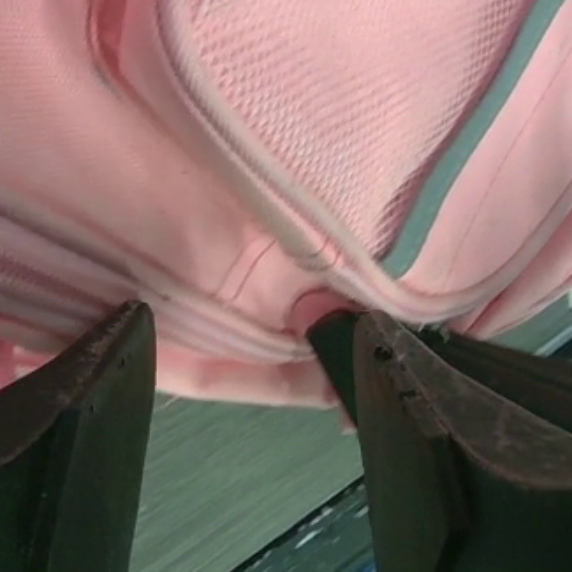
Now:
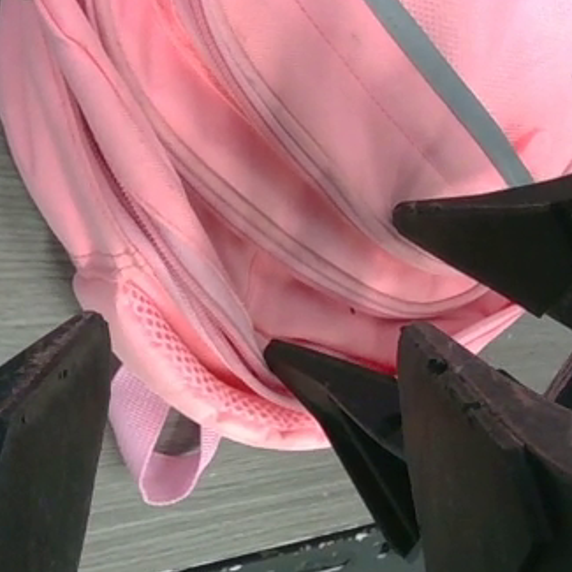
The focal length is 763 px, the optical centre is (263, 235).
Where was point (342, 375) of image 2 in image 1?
moved
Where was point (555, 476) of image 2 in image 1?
on the gripper
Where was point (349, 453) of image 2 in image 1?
moved
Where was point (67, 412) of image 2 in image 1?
on the gripper
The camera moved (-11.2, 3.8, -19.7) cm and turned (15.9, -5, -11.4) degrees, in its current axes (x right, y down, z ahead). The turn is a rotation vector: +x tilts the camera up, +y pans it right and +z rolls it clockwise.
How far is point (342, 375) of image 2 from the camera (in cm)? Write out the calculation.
Match in image 1: it moved, so can't triangulate
Estimated depth ~ 22.1 cm
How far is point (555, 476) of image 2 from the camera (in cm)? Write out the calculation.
Match in image 1: it moves with the camera, so can't triangulate
Estimated depth ~ 6.9 cm
